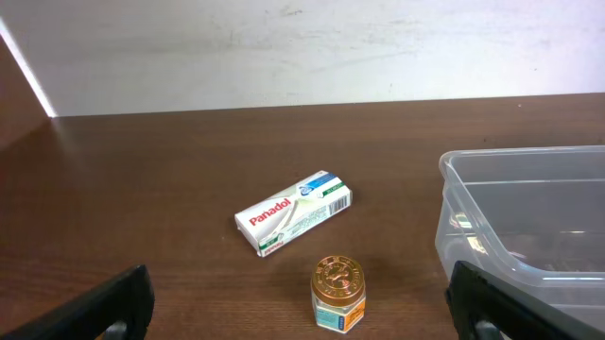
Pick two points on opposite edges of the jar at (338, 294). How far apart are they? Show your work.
Actual span ~ 3.8 cm
Edge pixels: (312, 294), (365, 294)
Apparent span = 365 - 312 = 53 px
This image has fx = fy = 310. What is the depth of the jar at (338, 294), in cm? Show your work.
Depth = focal length * actual span / apparent span = 310 * 3.8 / 53 = 22.2 cm
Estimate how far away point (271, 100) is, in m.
0.620
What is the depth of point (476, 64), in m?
0.573
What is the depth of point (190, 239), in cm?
33.6
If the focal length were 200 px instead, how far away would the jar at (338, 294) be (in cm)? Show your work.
Depth = focal length * actual span / apparent span = 200 * 3.8 / 53 = 14.3 cm
